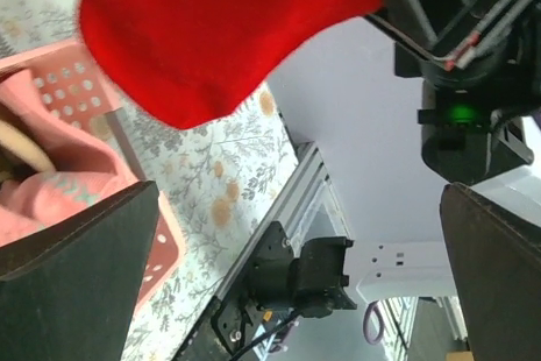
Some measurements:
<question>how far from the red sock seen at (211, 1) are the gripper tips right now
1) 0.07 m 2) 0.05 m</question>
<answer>1)</answer>
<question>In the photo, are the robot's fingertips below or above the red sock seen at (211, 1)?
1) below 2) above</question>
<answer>1)</answer>
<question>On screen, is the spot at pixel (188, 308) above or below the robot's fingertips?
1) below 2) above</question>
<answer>1)</answer>
